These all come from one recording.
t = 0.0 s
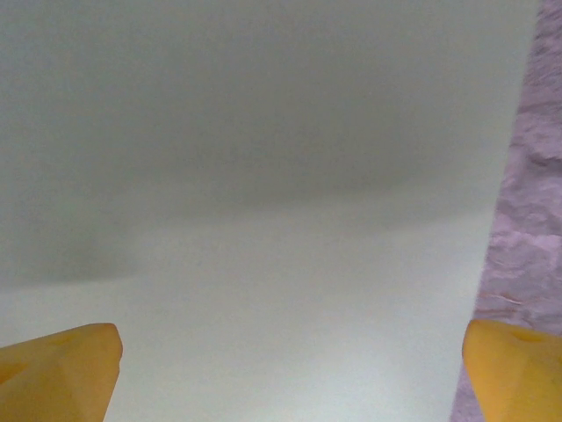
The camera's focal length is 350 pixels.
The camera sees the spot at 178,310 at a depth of 0.12 m.
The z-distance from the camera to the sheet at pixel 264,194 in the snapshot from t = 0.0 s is 0.11 m.
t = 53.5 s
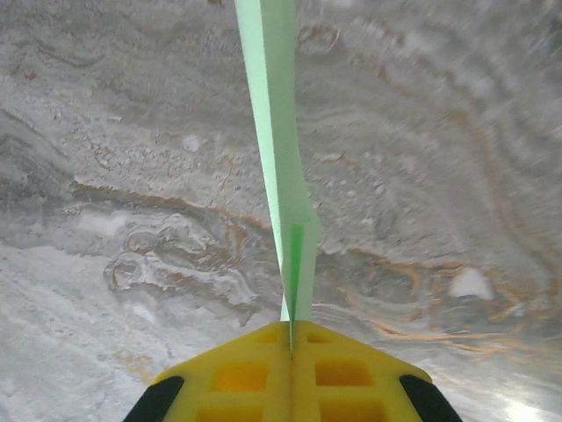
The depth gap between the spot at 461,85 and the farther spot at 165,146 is 0.03 m.
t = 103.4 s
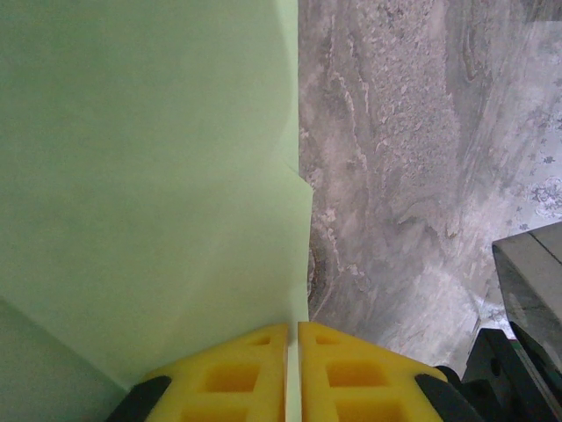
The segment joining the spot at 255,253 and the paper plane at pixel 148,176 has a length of 0.03 m.
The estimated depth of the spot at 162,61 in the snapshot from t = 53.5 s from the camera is 0.21 m.
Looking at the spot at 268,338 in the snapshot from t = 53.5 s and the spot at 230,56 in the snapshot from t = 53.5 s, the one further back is the spot at 230,56 in the snapshot from t = 53.5 s.
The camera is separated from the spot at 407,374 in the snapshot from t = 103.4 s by 0.06 m.
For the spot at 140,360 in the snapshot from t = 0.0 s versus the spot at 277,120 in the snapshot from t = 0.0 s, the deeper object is the spot at 140,360 in the snapshot from t = 0.0 s.
